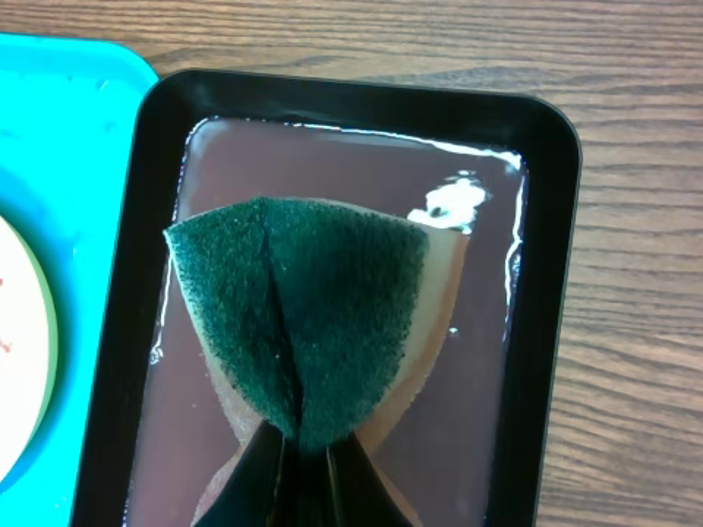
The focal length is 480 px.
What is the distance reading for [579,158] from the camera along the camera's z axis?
190 mm

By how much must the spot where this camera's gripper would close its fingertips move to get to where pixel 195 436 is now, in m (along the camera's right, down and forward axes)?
(-0.068, 0.052, 0.135)

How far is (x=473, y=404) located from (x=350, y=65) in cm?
17.6

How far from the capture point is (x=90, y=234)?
24.0 cm

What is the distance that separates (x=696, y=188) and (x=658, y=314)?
2.35 inches

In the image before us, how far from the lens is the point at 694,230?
22.9 cm

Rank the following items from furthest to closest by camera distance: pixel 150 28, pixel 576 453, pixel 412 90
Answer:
pixel 150 28 > pixel 576 453 > pixel 412 90

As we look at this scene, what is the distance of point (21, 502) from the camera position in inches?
9.23

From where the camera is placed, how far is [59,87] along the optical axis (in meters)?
0.246

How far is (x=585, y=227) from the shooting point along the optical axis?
0.231m

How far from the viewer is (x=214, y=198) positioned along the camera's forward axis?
0.237 m

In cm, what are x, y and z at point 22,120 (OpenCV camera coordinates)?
(-18.4, -8.0, 24.7)

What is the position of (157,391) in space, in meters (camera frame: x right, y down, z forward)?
(-0.098, 0.065, 0.231)

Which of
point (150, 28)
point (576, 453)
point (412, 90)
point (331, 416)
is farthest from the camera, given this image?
point (150, 28)

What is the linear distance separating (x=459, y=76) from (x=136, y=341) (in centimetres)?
20.4

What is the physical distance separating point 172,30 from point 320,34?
0.082m

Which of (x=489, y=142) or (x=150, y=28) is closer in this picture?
(x=489, y=142)

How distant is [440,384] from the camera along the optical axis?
0.227 metres

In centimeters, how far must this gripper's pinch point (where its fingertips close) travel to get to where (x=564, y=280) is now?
13.5

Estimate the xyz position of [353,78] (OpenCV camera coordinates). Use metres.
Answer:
(0.001, -0.094, 0.241)

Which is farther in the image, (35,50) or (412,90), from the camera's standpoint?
(35,50)

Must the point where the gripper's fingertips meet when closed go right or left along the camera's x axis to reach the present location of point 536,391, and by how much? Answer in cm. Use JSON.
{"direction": "right", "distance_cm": 8.3}

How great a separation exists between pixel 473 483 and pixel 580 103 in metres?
0.185

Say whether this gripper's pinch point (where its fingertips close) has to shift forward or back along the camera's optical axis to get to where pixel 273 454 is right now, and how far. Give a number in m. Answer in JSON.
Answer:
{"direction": "back", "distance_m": 0.021}

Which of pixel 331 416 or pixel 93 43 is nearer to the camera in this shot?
pixel 331 416

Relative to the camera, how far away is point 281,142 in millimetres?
237

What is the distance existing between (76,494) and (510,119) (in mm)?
248
